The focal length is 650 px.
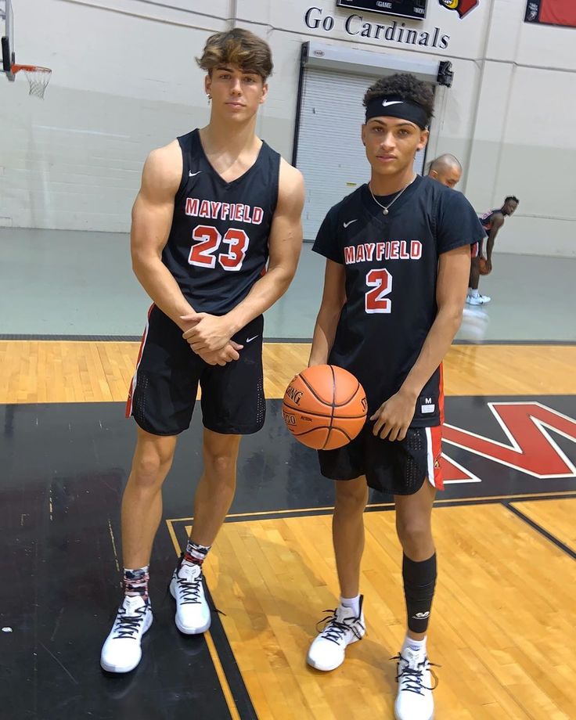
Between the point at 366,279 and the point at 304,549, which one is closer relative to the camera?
the point at 366,279

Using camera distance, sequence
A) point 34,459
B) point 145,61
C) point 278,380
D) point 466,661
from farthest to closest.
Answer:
point 145,61
point 278,380
point 34,459
point 466,661

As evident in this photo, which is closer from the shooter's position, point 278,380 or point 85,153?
point 278,380

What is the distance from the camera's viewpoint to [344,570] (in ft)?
6.79

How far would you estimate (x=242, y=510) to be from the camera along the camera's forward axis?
2949 millimetres

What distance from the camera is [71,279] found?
7562mm

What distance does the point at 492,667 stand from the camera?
6.75ft

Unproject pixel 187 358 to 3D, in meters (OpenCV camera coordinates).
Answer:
(-0.31, 0.00, 1.98)

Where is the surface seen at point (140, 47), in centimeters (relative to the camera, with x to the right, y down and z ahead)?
(-239, -506, 1052)

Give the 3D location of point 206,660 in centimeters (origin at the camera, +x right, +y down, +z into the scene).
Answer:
(-25, 92, 199)

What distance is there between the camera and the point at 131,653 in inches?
75.6

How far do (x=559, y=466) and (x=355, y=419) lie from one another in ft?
7.86

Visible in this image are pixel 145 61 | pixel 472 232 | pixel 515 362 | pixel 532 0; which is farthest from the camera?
pixel 532 0

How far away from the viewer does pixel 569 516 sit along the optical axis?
3.09 m

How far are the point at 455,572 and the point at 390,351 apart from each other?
3.92ft

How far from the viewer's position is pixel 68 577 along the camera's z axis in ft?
7.68

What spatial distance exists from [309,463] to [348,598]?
1.36 meters

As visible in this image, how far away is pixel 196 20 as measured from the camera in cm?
1069

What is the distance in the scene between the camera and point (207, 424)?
2076mm

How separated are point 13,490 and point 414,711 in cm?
196

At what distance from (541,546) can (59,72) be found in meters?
10.3

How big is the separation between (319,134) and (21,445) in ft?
33.6

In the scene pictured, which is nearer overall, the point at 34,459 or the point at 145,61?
the point at 34,459
